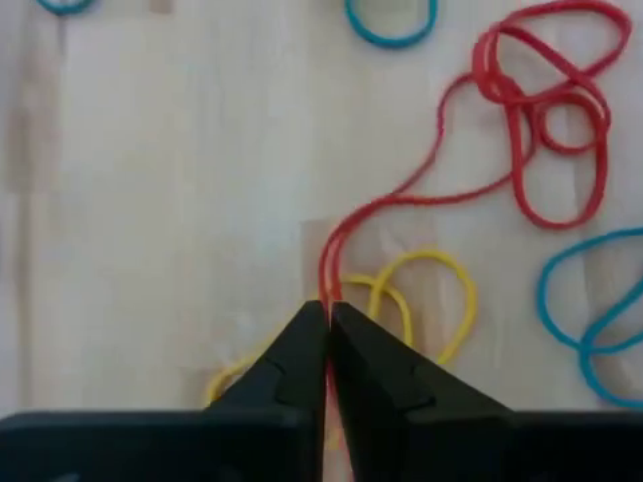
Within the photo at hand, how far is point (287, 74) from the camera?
15.0cm

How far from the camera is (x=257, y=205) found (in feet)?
0.478

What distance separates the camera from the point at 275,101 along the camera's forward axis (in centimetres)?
15.0

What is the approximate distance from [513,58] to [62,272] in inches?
6.69

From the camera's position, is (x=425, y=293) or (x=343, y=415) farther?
(x=425, y=293)

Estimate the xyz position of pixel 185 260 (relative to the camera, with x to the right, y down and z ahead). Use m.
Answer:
(-0.046, 0.007, 0.145)

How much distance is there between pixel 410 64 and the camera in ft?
0.487

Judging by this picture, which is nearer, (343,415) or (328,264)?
(343,415)

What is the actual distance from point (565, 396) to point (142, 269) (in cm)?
14.0

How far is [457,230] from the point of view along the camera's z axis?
141 millimetres

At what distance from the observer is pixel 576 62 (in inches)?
5.73

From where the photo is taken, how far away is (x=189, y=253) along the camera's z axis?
145mm

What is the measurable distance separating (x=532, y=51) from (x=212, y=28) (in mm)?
109

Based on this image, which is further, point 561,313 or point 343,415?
point 561,313

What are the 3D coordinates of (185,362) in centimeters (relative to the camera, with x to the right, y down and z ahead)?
(-4.5, 4.0, 14.1)

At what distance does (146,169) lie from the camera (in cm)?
14.9

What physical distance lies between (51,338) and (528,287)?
0.523ft
